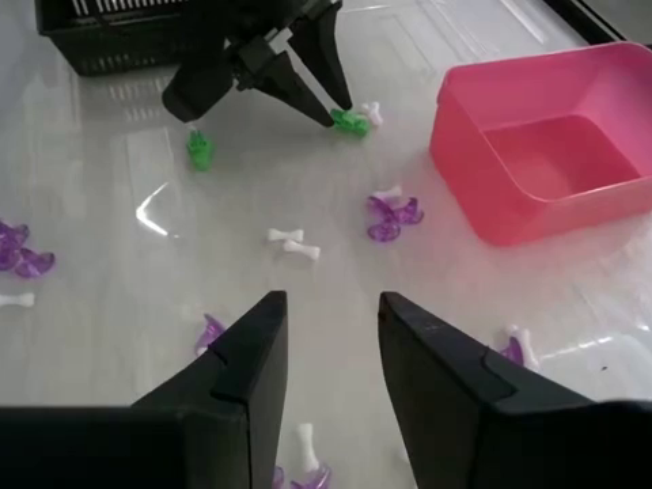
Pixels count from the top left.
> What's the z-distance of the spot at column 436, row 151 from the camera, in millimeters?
Looking through the camera, the spot at column 436, row 151 is about 353 mm away.
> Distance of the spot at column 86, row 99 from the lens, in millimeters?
From where the picture was taken, the spot at column 86, row 99 is about 362 mm away.
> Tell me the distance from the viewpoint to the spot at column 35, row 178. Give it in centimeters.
From the lens, the spot at column 35, row 178 is about 31.4 cm away.
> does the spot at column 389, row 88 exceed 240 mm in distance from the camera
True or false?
true
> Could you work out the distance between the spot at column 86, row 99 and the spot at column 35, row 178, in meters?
A straight line from the spot at column 86, row 99 to the spot at column 35, row 178 would be 0.089 m long.
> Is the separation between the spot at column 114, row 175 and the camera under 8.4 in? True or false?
false
